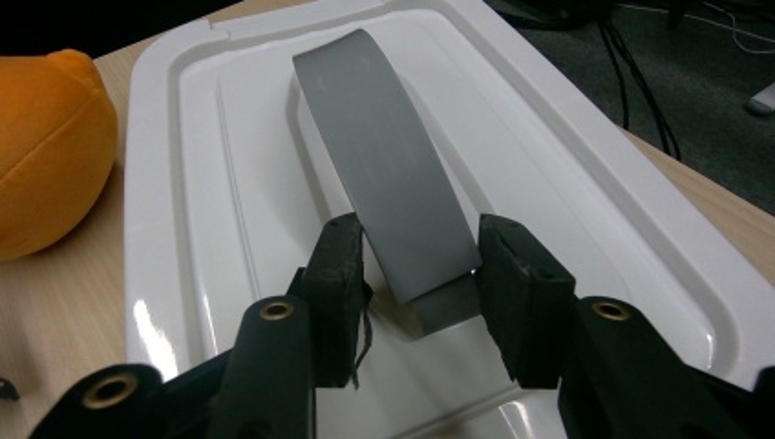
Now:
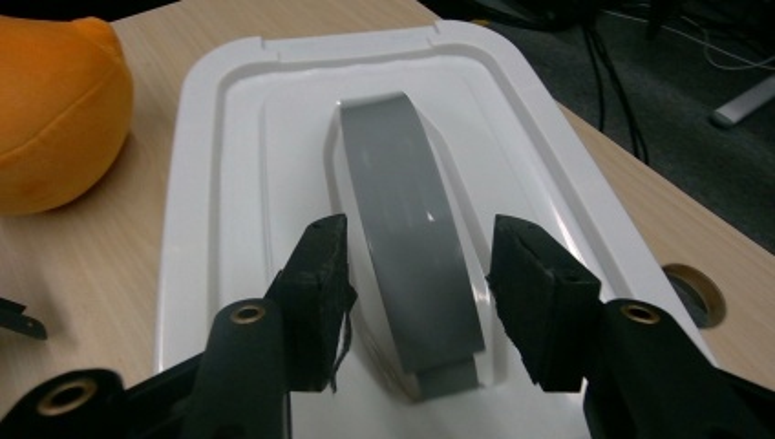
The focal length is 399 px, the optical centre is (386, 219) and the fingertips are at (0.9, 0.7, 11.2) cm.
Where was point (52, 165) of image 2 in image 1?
[21, 209]
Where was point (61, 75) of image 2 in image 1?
[29, 112]
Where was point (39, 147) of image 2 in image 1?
[5, 190]
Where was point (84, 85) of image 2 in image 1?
[56, 120]
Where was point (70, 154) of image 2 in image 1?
[42, 195]
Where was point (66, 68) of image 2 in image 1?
[36, 104]
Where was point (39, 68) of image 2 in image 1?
[4, 106]
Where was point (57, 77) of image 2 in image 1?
[24, 114]
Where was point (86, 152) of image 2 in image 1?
[62, 191]
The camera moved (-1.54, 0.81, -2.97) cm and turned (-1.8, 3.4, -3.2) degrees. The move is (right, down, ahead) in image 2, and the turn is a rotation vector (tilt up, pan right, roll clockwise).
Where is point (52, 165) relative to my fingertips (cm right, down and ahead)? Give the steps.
In image 1: (21, 209)
Lens distortion: small
Corrected for the turn = (21, 209) rotated by (1.8, -3.4, 3.2) degrees = (-24, 173)
Parallax in x = -24 − 52 = -76 px
Pixels from centre = -24 − 386 = -410 px
Depth = (focal length × move right − pixels from centre × move ahead) ÷ parallax = (399 × (-1.54) − (-410) × (-2.97)) ÷ (-76) = (-614.46 − 1217.7) ÷ (-76) = -1832.16 ÷ (-76) = 24.1 cm
Right of the camera ≈ -20.5 cm
Down from the camera ≈ -3.3 cm
From the fingertips = (right, down, depth) − fingertips = (-20.5, -3.3, 24.1) − (0.9, 0.7, 11.2) = (-21.4, -4.0, 12.9) cm
Between the fingers? no
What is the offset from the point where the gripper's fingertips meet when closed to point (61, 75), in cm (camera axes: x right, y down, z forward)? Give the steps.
In image 1: (29, 112)
Lens distortion: small
Corrected for the turn = (29, 112) rotated by (1.8, -3.4, 3.2) degrees = (-13, 70)
Parallax in x = -13 − 61 = -74 px
Pixels from centre = -13 − 386 = -399 px
Depth = (focal length × move right − pixels from centre × move ahead) ÷ parallax = (399 × (-1.54) − (-399) × (-2.97)) ÷ (-74) = (-614.46 − 1185.03) ÷ (-74) = -1799.49 ÷ (-74) = 24.3 cm
Right of the camera ≈ -20.1 cm
Down from the camera ≈ -8.8 cm
From the fingertips = (right, down, depth) − fingertips = (-20.1, -8.8, 24.3) − (0.9, 0.7, 11.2) = (-21.0, -9.5, 13.1) cm
Between the fingers? no
